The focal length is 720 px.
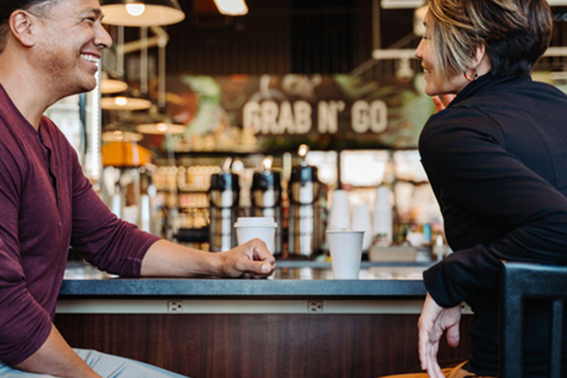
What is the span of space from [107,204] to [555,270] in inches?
141

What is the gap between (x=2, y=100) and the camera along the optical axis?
61.7 inches

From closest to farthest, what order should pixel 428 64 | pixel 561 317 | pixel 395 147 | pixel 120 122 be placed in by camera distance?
pixel 561 317, pixel 428 64, pixel 120 122, pixel 395 147

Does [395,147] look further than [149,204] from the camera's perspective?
Yes

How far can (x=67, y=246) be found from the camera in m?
1.73

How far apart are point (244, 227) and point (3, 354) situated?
810 mm

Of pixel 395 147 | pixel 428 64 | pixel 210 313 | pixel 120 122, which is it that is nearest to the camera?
pixel 428 64

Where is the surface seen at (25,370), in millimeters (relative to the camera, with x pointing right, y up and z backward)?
(-510, -358, -1414)

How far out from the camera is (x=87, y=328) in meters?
2.04

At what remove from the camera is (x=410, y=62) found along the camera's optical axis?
10.2 metres

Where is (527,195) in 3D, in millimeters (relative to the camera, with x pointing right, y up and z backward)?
(402, -11, -1211)

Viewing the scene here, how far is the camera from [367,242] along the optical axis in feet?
12.5

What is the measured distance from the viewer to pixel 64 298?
1.96m

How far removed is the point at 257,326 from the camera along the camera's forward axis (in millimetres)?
2021

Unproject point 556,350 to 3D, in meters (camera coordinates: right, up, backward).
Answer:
(0.42, -0.25, -1.12)

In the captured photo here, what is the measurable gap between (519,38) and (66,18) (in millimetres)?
1022

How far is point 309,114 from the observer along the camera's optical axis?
9062 millimetres

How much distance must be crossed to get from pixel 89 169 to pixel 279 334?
3.13m

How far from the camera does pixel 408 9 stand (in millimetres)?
9990

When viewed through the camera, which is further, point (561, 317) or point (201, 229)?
point (201, 229)

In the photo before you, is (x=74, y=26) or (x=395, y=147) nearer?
(x=74, y=26)

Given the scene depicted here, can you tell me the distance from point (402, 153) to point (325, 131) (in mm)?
986

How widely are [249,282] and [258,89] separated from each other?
7.40 m
